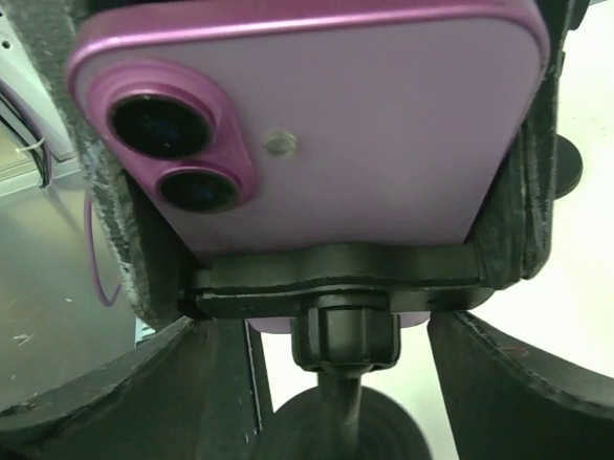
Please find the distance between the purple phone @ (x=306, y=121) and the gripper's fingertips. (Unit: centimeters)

9 centimeters

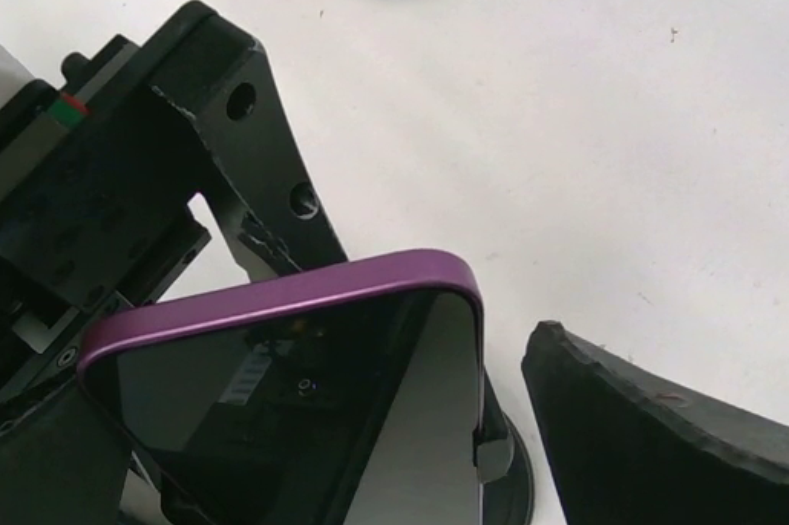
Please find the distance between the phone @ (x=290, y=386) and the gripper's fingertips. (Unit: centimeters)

3 centimeters

